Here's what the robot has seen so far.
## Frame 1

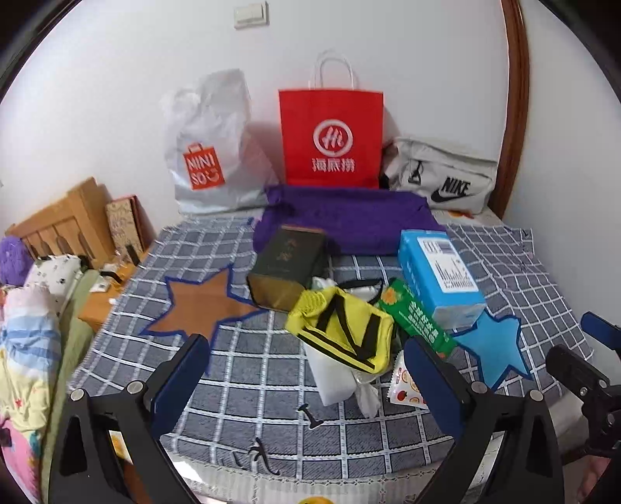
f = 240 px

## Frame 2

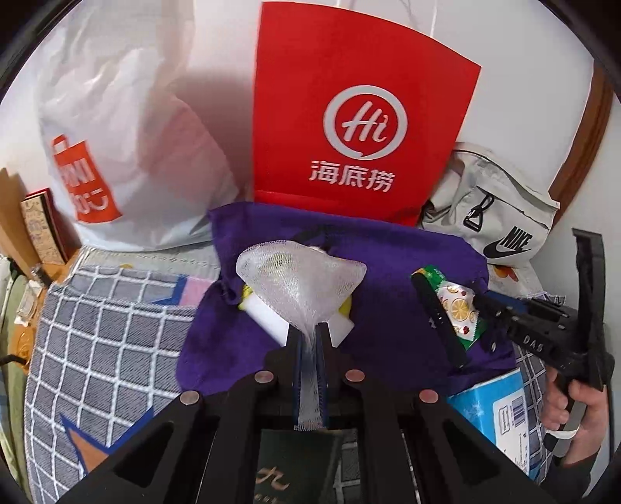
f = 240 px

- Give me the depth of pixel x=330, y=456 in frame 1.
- ~17.8 cm
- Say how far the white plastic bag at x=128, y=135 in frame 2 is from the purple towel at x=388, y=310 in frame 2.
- ~29.7 cm
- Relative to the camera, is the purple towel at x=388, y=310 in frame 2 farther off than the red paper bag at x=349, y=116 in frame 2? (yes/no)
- yes
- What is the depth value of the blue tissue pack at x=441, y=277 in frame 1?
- ~27.9 cm
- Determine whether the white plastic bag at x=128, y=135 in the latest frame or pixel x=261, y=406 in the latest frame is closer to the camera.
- pixel x=261, y=406 in the latest frame
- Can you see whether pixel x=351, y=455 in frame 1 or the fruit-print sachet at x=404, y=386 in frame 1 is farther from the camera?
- the fruit-print sachet at x=404, y=386 in frame 1
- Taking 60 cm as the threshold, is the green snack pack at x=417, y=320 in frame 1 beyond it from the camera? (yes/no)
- no
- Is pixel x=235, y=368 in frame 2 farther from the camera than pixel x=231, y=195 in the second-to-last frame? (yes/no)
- no
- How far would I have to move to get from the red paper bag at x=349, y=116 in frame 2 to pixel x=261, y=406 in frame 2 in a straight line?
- ~23.8 cm
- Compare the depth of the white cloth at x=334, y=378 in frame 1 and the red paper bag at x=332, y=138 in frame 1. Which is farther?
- the red paper bag
